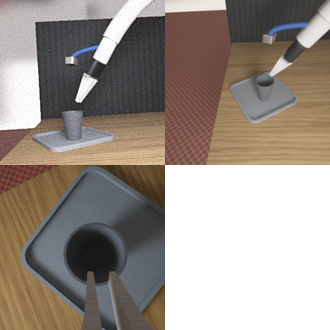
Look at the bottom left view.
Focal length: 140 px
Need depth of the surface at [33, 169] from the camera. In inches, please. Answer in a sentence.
From the viewpoint of this photo, the surface at [33, 169] is 44.0 in away.
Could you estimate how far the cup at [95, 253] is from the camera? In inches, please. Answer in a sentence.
The range from the camera to the cup at [95, 253] is 9.4 in.
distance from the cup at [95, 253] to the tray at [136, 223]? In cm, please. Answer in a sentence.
The real-world distance between the cup at [95, 253] and the tray at [136, 223] is approximately 8.6 cm.
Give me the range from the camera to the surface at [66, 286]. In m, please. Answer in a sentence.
The z-distance from the camera to the surface at [66, 286] is 0.243 m.
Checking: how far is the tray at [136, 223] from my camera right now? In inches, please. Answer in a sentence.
The distance between the lens and the tray at [136, 223] is 9.5 in.
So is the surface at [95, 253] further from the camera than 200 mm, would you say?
Yep.
